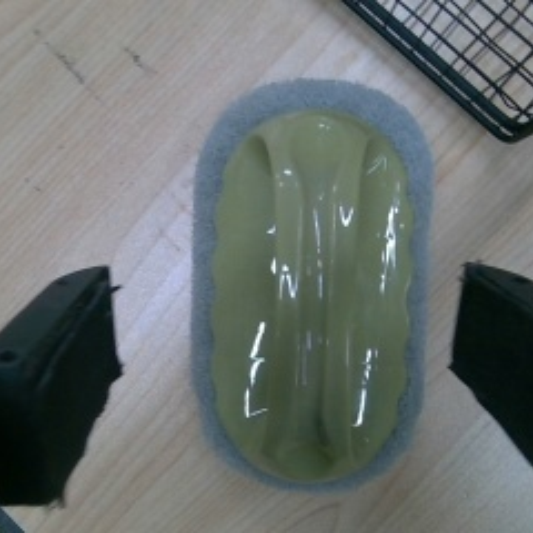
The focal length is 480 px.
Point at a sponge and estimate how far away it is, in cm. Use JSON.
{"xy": [316, 163], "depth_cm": 13.8}
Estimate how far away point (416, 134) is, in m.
0.15
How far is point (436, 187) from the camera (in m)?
0.17
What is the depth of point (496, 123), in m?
0.16
